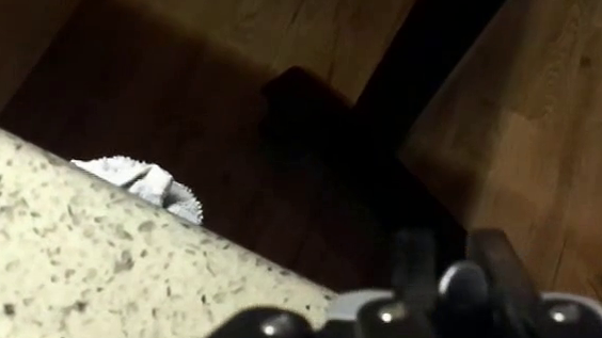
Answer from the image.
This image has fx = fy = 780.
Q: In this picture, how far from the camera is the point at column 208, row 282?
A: Close to 23.6 centimeters.
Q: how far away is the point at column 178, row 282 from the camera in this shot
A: About 23.4 centimeters.
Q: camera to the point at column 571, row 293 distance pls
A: About 125.1 centimeters.
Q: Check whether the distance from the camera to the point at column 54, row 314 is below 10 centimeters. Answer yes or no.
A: no
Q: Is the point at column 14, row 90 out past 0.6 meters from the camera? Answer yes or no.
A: yes
